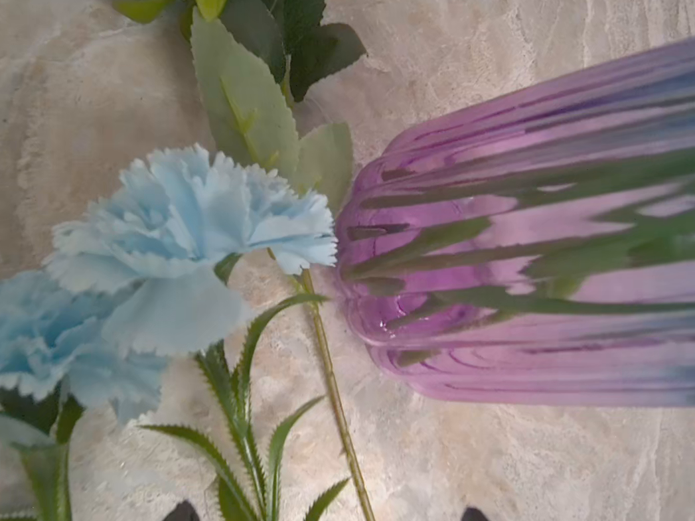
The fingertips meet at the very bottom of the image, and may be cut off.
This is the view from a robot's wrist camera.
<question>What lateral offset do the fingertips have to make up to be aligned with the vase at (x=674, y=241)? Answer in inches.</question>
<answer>2.7 inches right</answer>
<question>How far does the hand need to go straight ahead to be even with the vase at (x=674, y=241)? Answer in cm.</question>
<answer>2.0 centimetres</answer>
